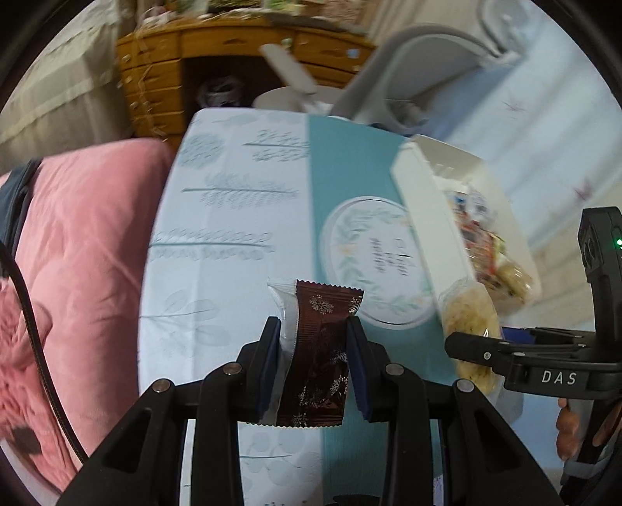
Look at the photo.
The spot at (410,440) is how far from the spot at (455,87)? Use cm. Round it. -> My estimate is 90 cm.
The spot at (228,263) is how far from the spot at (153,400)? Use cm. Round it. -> My estimate is 23 cm.
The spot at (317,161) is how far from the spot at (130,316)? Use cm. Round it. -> My estimate is 48 cm.
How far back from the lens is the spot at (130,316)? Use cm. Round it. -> It's about 40 cm away.
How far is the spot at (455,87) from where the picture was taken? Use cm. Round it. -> I'd say 51 cm.
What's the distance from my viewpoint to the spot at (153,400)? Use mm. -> It's about 55 mm away.
